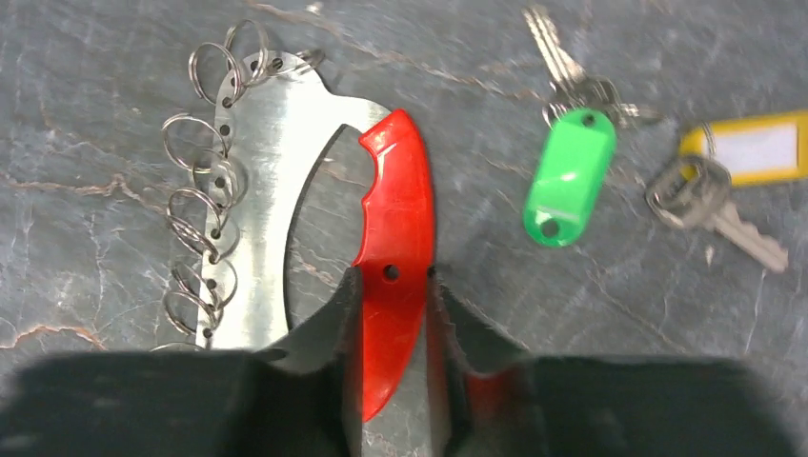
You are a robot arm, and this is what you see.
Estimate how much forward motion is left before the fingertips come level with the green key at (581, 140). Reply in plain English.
Close to 3.0 centimeters.
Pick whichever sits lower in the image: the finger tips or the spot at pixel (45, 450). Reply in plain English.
The spot at pixel (45, 450) is lower in the image.
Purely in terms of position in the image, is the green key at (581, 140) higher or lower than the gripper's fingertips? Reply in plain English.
The green key at (581, 140) is higher in the image.
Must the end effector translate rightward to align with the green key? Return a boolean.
true
